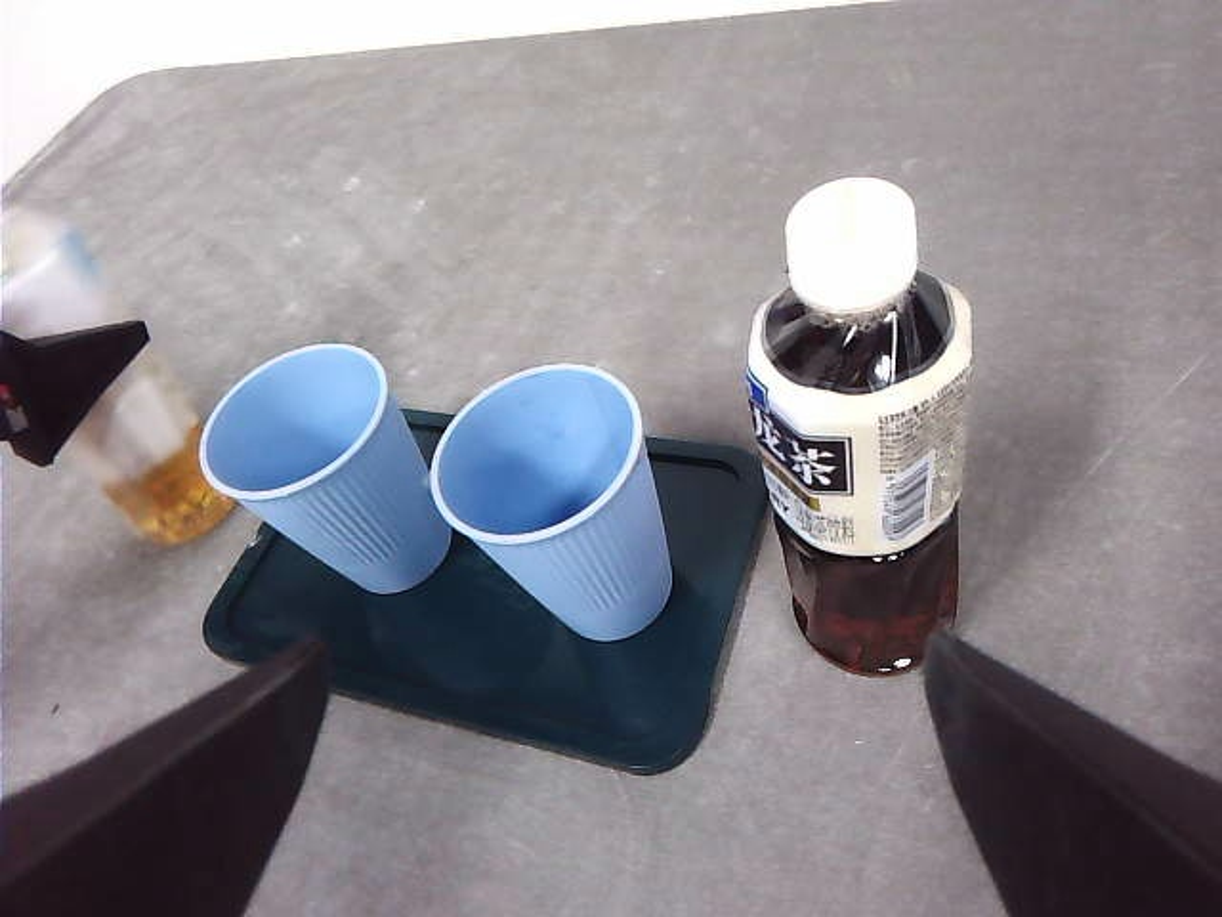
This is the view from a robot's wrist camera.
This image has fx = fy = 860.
After releasing the blue cup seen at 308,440, which way in the camera image should the wrist move to get to the dark tea bottle seen at 860,354, right or left?
right
Rebuilding this photo as paper cutout layers, should the dark tea bottle seen at 860,354 be placed behind the blue cup?
no
After swapping the positions of the dark tea bottle seen at 860,354 and the blue cup in an editor, which side of the dark tea bottle seen at 860,354 is the blue cup on, right or left?
right
If the dark tea bottle seen at 860,354 and the blue cup were towed in a line straight toward the camera, would the blue cup be in front?
no
